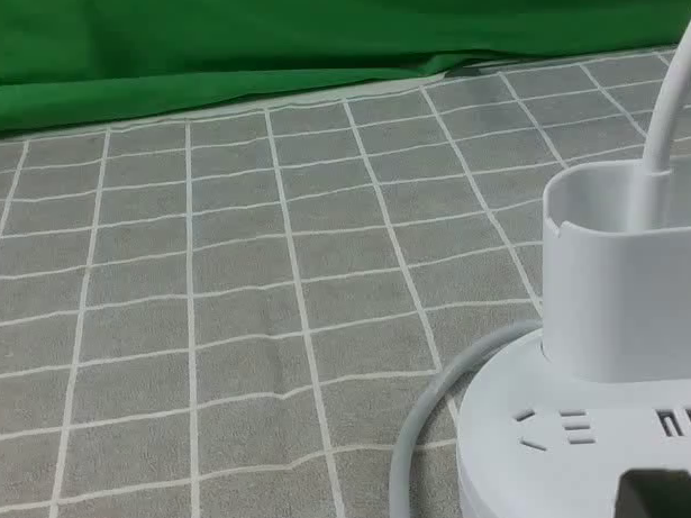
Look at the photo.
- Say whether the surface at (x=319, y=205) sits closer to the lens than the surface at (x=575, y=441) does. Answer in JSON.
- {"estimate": false}
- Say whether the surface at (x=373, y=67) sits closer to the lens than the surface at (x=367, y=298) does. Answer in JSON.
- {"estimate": false}
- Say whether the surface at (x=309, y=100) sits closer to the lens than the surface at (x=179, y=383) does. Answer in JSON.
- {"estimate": false}
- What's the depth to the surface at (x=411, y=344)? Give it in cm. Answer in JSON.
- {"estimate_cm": 39.8}
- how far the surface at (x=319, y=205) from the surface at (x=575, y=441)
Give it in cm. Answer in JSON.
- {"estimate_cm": 23.1}
